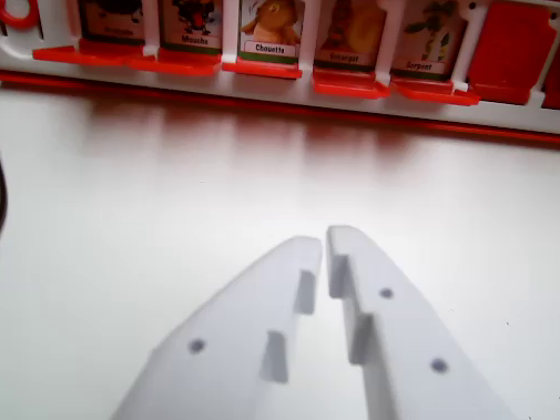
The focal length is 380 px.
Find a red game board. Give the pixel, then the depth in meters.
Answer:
[293, 90], 0.159 meters

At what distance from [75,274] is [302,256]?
0.105 metres

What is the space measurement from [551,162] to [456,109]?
0.173 feet

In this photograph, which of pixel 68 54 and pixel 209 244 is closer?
pixel 68 54

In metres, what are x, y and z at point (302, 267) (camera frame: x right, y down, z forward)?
(0.005, 0.013, 0.086)

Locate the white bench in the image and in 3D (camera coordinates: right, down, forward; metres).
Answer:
(146,202), at (-0.055, -0.003, 0.160)

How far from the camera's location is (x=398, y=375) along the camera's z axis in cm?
5.8

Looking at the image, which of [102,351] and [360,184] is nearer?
[102,351]

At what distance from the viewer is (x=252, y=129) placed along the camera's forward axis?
0.170m

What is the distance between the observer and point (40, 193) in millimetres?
159

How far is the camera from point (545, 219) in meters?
0.163

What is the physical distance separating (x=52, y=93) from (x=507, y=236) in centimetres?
20.6

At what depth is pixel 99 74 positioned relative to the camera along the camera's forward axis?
0.162 meters

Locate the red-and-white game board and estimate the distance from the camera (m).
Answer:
(258, 95), 0.162 m

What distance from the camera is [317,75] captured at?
0.148 meters

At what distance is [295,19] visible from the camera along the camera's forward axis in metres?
0.151

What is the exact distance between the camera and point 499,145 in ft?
0.563

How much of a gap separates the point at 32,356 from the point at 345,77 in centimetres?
15.8

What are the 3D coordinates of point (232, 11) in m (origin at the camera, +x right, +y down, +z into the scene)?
(-0.018, -0.077, 0.146)

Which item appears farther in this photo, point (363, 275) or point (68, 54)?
point (68, 54)
